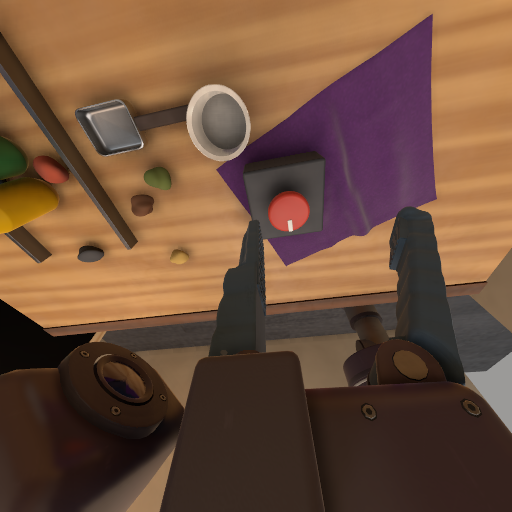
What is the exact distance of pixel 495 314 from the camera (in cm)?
118.2

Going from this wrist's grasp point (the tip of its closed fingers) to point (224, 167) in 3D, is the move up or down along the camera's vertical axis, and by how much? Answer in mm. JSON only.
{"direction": "up", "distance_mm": 115}

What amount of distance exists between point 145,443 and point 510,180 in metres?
0.544

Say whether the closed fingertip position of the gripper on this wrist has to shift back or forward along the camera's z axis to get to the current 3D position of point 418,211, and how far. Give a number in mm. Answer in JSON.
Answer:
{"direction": "back", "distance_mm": 52}

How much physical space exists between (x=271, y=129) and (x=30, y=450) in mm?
324

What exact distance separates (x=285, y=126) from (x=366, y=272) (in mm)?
346

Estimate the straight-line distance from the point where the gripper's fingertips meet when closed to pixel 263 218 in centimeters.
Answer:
9.9

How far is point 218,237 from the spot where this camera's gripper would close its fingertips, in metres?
0.197

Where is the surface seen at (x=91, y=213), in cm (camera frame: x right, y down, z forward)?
(-30.1, -7.8, 35.1)

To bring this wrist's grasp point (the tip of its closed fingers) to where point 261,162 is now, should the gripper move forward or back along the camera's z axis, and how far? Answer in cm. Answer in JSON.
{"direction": "forward", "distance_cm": 8.2}

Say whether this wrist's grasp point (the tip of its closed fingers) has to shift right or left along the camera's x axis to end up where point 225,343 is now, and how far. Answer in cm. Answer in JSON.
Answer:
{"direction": "left", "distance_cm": 2.1}

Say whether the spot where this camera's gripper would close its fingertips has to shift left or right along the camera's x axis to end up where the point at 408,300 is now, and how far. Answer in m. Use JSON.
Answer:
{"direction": "right", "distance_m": 0.073}

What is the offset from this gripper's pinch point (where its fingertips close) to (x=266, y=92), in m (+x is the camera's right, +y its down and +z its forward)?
(0.007, -0.187, 0.044)

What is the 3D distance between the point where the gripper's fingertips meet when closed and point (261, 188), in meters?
0.096

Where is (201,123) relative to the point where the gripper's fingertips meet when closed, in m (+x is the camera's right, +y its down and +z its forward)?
(-0.081, -0.159, 0.061)

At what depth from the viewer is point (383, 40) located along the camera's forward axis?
21.9cm

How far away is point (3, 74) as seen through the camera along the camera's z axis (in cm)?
21.7

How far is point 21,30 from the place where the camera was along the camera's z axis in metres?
0.216

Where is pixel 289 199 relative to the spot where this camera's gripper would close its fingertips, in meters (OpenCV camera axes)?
(0.037, -0.049, 0.043)

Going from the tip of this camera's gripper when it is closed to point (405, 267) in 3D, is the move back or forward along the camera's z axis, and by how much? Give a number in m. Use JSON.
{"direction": "back", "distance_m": 0.081}
